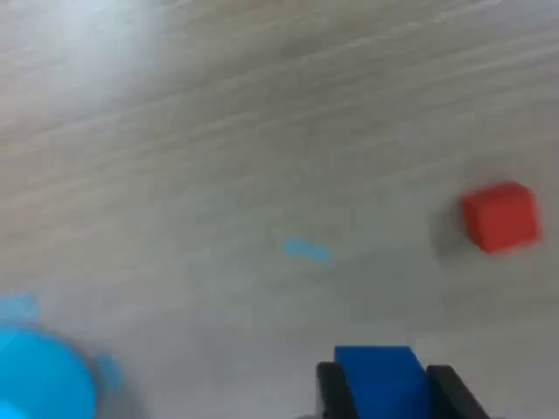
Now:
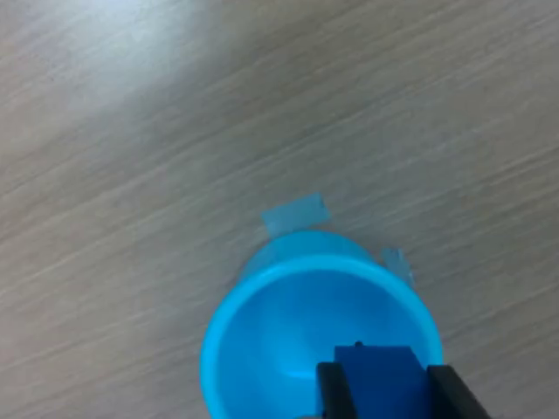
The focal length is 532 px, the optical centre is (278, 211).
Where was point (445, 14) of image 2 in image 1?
[160, 145]
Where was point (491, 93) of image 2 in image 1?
[204, 226]
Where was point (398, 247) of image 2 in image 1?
[108, 360]
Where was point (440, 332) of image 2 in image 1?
out of view
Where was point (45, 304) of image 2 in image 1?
out of view
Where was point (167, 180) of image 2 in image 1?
out of view
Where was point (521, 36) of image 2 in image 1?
[235, 176]
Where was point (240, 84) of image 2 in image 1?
out of view
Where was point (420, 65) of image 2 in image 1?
[134, 189]
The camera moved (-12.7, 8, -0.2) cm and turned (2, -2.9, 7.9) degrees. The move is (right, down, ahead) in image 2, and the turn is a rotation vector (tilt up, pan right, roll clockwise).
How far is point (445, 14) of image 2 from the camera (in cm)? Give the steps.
Same point in image 1: (160, 145)
Lens distortion: small
Without the rotation = (160, 145) rotated by (-2, 2.9, -7.9) degrees = (182, 179)
Parallax in x = 182 − 445 = -263 px
Pixels from centre = 182 − 278 = -96 px
Depth = (focal length × move right − pixels from centre × move ahead) ÷ parallax = (532 × (-12.7) − (-96) × (-0.2)) ÷ (-263) = (-6756.4 − 19.2) ÷ (-263) = -6775.6 ÷ (-263) = 25.8 cm
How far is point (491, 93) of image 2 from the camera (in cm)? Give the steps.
Same point in image 1: (204, 226)
Lens distortion: small
Without the rotation = (204, 226) rotated by (-2, 2.9, -7.9) degrees = (235, 253)
Parallax in x = 235 − 491 = -256 px
Pixels from centre = 235 − 278 = -43 px
Depth = (focal length × move right − pixels from centre × move ahead) ÷ parallax = (532 × (-12.7) − (-43) × (-0.2)) ÷ (-256) = (-6756.4 − 8.6) ÷ (-256) = -6765 ÷ (-256) = 26.4 cm
